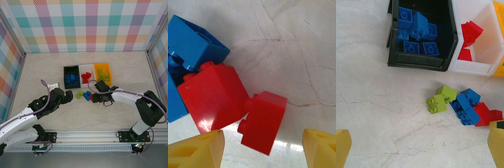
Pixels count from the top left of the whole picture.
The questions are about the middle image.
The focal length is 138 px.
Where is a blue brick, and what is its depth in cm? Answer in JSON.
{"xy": [191, 42], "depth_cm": 8.6}
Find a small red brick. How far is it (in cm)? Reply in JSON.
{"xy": [263, 121], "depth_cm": 8.1}
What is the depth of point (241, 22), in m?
0.109
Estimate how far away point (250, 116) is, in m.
0.082
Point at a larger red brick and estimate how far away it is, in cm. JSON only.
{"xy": [212, 99], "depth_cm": 8.6}
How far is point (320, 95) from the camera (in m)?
0.101
